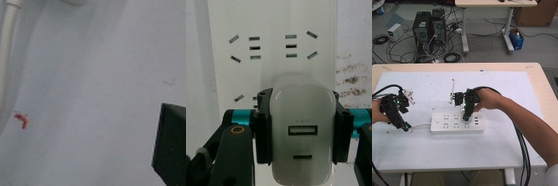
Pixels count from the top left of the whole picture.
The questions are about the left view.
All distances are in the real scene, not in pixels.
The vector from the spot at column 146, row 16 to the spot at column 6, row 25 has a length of 9.3 cm.
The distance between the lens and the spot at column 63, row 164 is 20.5 cm.
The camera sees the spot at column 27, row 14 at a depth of 19.6 cm.
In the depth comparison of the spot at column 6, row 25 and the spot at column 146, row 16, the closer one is the spot at column 6, row 25.
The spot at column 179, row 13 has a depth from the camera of 22.1 cm.
